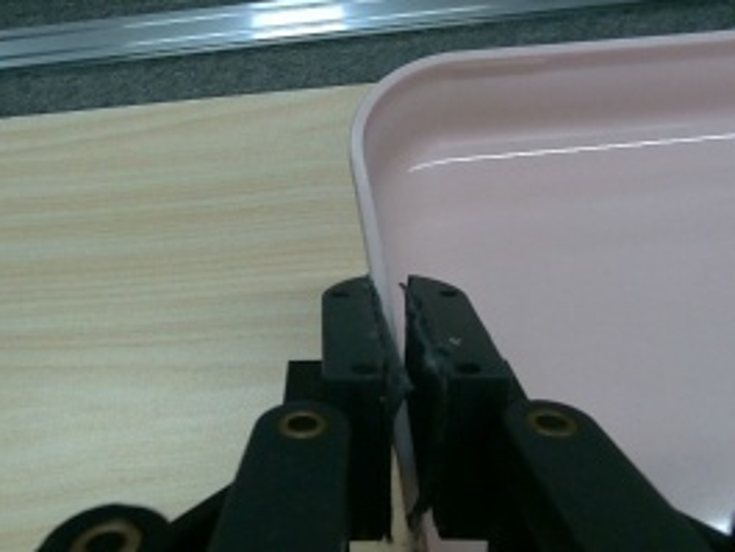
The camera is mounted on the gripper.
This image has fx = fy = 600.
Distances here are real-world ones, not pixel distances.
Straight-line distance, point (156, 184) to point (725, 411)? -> 19.8 centimetres.
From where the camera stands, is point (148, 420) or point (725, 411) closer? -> Point (725, 411).
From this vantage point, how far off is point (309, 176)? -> 23.0 centimetres.
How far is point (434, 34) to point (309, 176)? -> 88.5 centimetres.
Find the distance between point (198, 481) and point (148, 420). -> 2.6 centimetres.
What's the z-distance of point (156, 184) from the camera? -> 22.6 centimetres.
